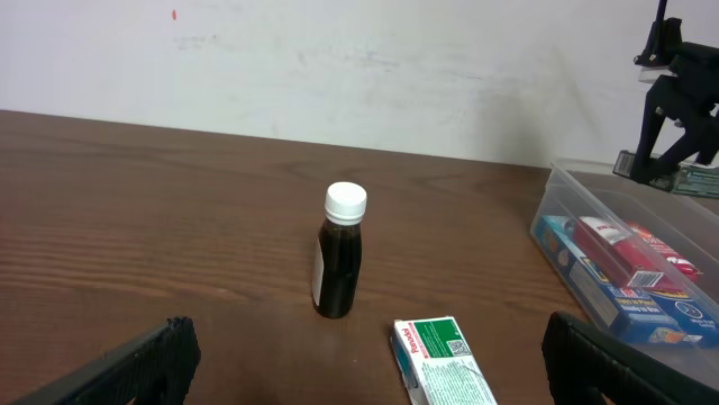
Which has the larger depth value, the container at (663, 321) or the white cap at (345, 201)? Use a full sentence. Between the container at (663, 321) and the white cap at (345, 201), the object deeper in the scene is the container.
